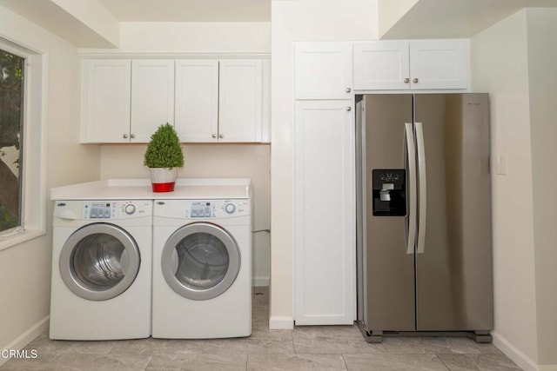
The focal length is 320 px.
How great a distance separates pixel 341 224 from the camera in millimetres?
2398

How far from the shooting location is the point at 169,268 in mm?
2217

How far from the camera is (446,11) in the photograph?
2020mm

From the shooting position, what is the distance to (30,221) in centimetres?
235

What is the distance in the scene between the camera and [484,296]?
221 cm

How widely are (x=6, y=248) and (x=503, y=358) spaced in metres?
3.22

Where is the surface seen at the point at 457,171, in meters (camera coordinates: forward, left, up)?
(2.21, -1.22, 0.10)

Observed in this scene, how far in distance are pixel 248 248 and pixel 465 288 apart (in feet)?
4.95

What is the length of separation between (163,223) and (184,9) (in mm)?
1752

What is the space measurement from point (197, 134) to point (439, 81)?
2.00 metres

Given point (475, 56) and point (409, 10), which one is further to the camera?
point (475, 56)

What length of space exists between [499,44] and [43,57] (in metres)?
3.19

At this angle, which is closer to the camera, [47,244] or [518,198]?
[518,198]

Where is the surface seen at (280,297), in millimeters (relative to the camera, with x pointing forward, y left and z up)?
(2410, -16, -836)

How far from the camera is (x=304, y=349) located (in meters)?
2.16

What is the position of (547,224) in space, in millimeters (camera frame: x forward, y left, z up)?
(1896, -1578, -229)

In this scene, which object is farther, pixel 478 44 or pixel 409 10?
pixel 478 44

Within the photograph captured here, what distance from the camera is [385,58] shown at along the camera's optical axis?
2438 millimetres

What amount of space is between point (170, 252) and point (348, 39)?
6.63 ft

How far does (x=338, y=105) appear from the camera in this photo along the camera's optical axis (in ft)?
7.91

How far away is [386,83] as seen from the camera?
2.44 meters
